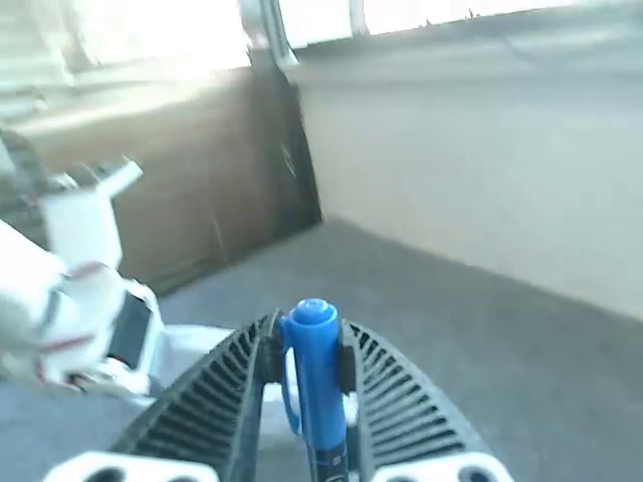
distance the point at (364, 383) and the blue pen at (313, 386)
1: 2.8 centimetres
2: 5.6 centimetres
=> 1
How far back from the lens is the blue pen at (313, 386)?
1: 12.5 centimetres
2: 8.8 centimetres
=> 1
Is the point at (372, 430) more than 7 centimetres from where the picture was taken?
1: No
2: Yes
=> 2
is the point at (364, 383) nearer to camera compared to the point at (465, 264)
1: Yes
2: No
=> 1
